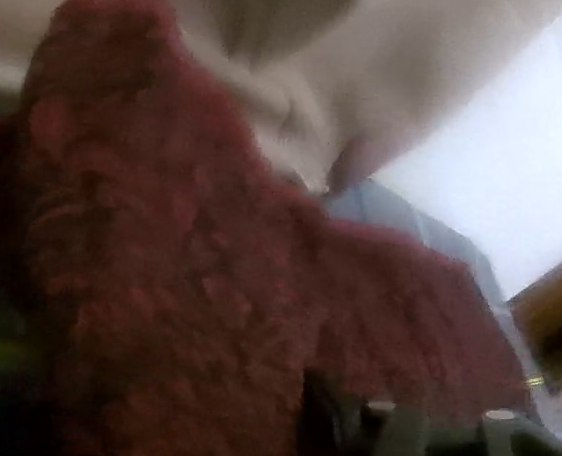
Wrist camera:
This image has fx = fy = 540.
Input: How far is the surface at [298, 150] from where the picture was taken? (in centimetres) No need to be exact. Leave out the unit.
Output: 40
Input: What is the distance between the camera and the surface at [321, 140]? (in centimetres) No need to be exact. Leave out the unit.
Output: 42
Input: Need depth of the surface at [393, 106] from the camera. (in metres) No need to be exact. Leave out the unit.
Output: 0.42
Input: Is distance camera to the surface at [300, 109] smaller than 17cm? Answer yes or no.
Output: no
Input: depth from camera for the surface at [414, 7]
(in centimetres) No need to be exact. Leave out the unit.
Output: 39
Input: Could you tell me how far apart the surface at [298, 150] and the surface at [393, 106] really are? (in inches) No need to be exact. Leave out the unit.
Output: 3
